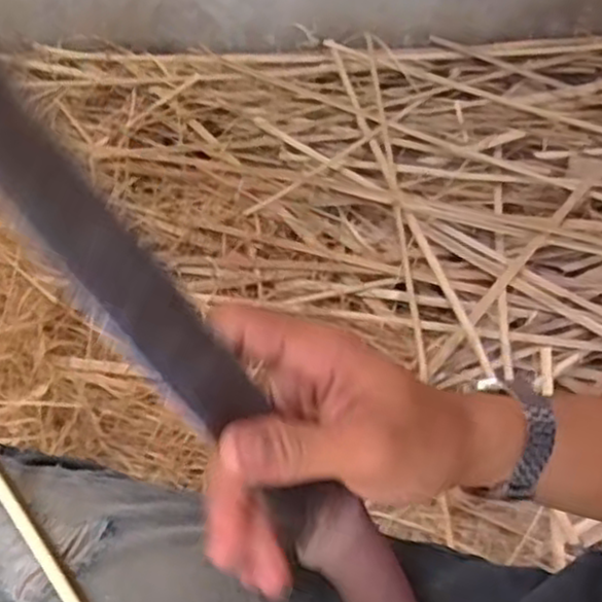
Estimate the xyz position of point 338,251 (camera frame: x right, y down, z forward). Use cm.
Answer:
(5.0, -6.7, 102.3)

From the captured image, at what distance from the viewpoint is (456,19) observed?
126.1cm

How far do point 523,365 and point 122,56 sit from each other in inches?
31.57

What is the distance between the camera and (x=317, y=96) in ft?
3.977

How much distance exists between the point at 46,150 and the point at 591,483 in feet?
0.962

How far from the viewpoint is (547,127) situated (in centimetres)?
121.0

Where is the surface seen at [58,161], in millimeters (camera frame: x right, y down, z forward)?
(-80, -46, 251)

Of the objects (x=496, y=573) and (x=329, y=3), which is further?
(x=329, y=3)

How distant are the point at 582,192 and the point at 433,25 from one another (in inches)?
15.91

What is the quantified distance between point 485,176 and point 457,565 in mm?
776

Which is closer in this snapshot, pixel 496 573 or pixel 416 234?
pixel 496 573

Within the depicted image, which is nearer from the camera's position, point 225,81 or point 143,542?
point 143,542

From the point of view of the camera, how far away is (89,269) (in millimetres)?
262

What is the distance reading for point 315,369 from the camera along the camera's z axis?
0.317m

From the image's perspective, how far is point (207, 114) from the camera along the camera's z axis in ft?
3.839

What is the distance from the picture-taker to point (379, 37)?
1.277 metres

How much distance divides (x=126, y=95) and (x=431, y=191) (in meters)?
0.495

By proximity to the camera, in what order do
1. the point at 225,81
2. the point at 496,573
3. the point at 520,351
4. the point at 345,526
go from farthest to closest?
the point at 225,81, the point at 520,351, the point at 496,573, the point at 345,526

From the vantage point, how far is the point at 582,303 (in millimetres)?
977

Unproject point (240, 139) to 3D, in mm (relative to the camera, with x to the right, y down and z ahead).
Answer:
(-92, -246, 1150)

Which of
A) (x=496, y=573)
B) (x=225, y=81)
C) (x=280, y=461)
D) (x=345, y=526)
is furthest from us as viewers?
(x=225, y=81)

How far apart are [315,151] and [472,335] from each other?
371 millimetres

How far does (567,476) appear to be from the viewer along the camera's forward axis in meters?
0.375
